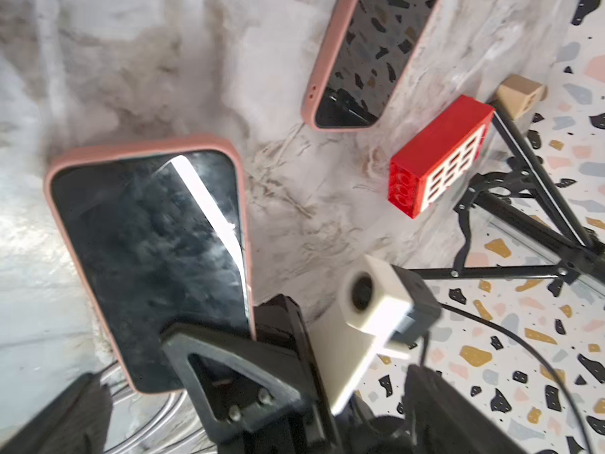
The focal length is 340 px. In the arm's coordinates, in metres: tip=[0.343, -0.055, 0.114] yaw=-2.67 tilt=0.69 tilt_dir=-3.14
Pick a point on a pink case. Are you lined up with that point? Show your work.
Pink case: at (143, 151)
Going straight down, the gripper lands at: (155, 230)
Offset right in the picture ≈ 0.005 m (measured in the arm's xy plane; from this camera angle, the point appears left of the landing spot)
Offset up in the picture ≈ 0.030 m
Picture right, in the arm's axes = (cos(yaw), sin(yaw)) = (cos(-2.67), sin(-2.67)) = (-0.891, -0.454)
Picture up, in the arm's axes = (-sin(yaw), cos(yaw)) = (0.454, -0.891)
Move = offset right × picture right + offset up × picture up = 0.005 × (-0.891, -0.454) + 0.030 × (0.454, -0.891) = (0.009, -0.029) m
Target = tip + move = (0.343, -0.055) + (0.009, -0.029) = (0.352, -0.084) m
Length of the move = √(0.009² + (-0.029)²) = 0.030 m
Lined up (within 0.02 m)? 0.030 ≥ 0.02, so no
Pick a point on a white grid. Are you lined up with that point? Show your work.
White grid: at (462, 157)
Going straight down, the gripper lands at: (155, 230)
Offset right in the picture ≈ 0.281 m
Offset up in the picture ≈ -0.092 m (measured in the arm's xy plane; from this camera angle, the point appears above the landing spot)
Picture right, in the arm's axes = (cos(yaw), sin(yaw)) = (cos(-2.67), sin(-2.67)) = (-0.891, -0.454)
Picture up, in the arm's axes = (-sin(yaw), cos(yaw)) = (0.454, -0.891)
Move = offset right × picture right + offset up × picture up = 0.281 × (-0.891, -0.454) + (-0.092) × (0.454, -0.891) = (-0.292, -0.046) m
Target = tip + move = (0.343, -0.055) + (-0.292, -0.046) = (0.051, -0.101) m
Length of the move = √((-0.292)² + (-0.046)²) = 0.296 m
Lined up (within 0.02 m)? 0.296 ≥ 0.02, so no
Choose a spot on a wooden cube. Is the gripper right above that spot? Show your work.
Wooden cube: at (519, 94)
Going straight down, the gripper lands at: (155, 230)
Offset right in the picture ≈ 0.390 m
Offset up in the picture ≈ -0.071 m (measured in the arm's xy plane; from this camera angle, the point appears above the landing spot)
Picture right, in the arm's axes = (cos(yaw), sin(yaw)) = (cos(-2.67), sin(-2.67)) = (-0.891, -0.454)
Picture up, in the arm's axes = (-sin(yaw), cos(yaw)) = (0.454, -0.891)
Move = offset right × picture right + offset up × picture up = 0.390 × (-0.891, -0.454) + (-0.071) × (0.454, -0.891) = (-0.380, -0.114) m
Target = tip + move = (0.343, -0.055) + (-0.380, -0.114) = (-0.037, -0.169) m
Length of the move = √((-0.380)² + (-0.114)²) = 0.397 m
Lined up (within 0.02 m)? 0.397 ≥ 0.02, so no
